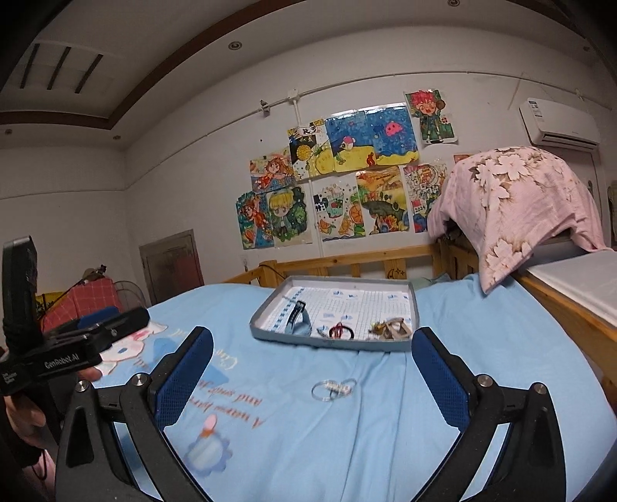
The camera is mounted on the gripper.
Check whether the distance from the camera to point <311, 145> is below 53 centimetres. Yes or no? No
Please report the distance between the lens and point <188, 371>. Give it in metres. 0.079 metres
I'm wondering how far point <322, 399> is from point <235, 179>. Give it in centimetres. 150.3 centimetres
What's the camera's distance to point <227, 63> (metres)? 1.239 metres
